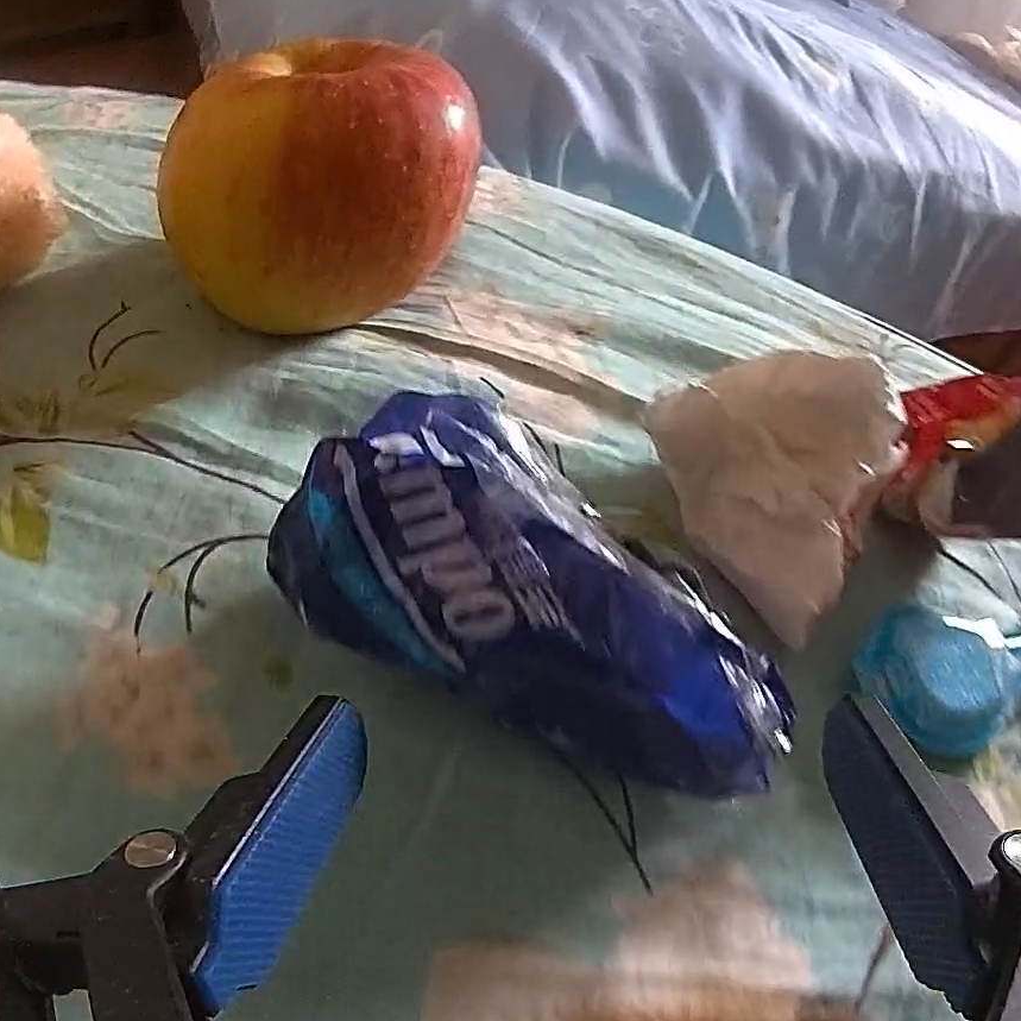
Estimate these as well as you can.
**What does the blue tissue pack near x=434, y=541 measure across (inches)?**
approx. 1.6in

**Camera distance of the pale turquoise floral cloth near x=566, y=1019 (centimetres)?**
approx. 11.4cm

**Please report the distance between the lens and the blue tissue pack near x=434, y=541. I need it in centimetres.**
approx. 12.6cm

